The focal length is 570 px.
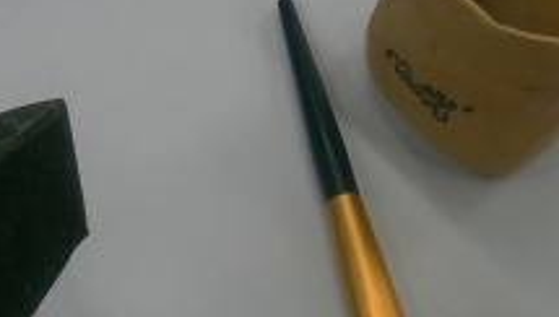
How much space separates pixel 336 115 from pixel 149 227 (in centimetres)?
8.2

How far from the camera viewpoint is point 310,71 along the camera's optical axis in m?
0.224

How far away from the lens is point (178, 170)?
218 millimetres

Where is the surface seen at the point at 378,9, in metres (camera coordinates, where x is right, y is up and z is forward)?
(0.034, 0.052, 0.191)

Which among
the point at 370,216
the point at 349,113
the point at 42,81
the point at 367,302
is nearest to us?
the point at 367,302

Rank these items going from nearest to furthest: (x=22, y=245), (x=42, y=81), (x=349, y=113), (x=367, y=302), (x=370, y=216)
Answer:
(x=22, y=245) → (x=367, y=302) → (x=370, y=216) → (x=349, y=113) → (x=42, y=81)

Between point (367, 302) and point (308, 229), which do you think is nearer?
point (367, 302)

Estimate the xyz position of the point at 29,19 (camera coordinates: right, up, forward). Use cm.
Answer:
(-11.4, 6.4, 26.5)

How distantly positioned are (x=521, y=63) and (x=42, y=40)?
206 millimetres

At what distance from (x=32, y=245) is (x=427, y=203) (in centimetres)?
14.9

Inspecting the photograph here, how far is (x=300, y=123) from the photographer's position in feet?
0.730

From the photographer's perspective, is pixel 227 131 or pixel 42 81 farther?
pixel 42 81

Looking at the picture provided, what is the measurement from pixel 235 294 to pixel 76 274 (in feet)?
0.184

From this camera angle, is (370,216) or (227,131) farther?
(227,131)

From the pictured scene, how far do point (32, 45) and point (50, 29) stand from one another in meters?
0.011

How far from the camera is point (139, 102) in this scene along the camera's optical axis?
0.235 m

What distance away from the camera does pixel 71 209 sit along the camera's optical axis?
8.7 centimetres

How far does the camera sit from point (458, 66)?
16.2 centimetres

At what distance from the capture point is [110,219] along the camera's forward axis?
0.692 feet

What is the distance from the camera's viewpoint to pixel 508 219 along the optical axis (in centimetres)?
19.3

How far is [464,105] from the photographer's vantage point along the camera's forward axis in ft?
0.567

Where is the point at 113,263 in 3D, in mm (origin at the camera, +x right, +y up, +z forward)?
(-57, -36, 202)

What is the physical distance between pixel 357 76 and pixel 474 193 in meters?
0.067
